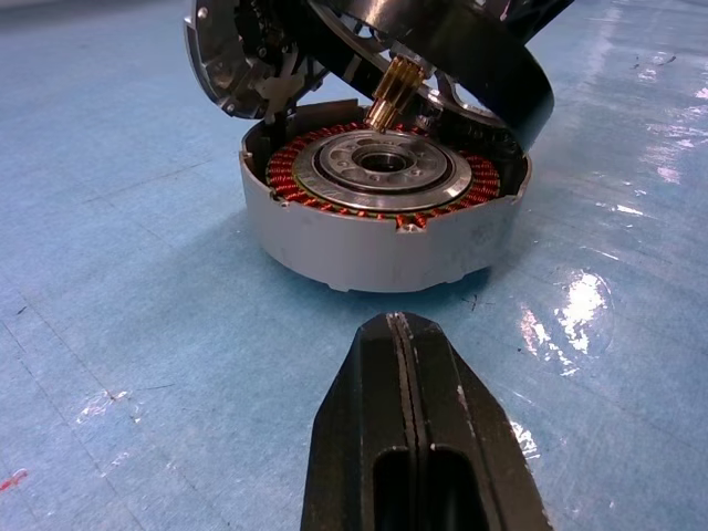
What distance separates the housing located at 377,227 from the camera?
roughly 11.1 cm
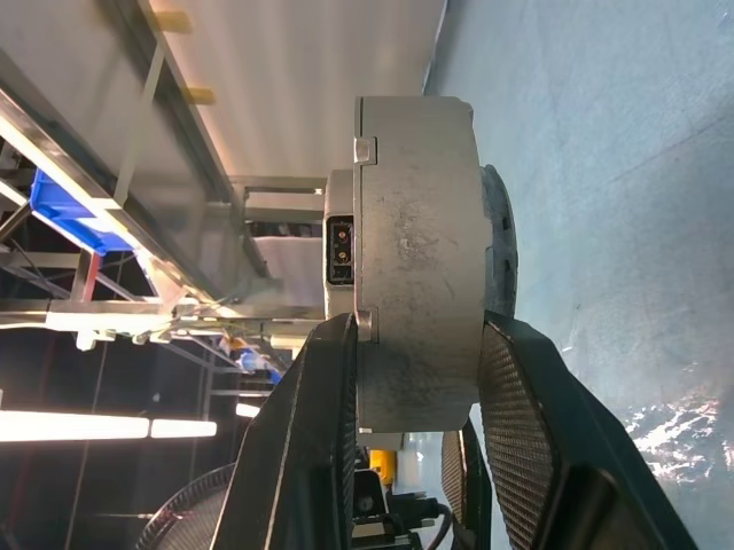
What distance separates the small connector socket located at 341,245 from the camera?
roughly 10.7 cm
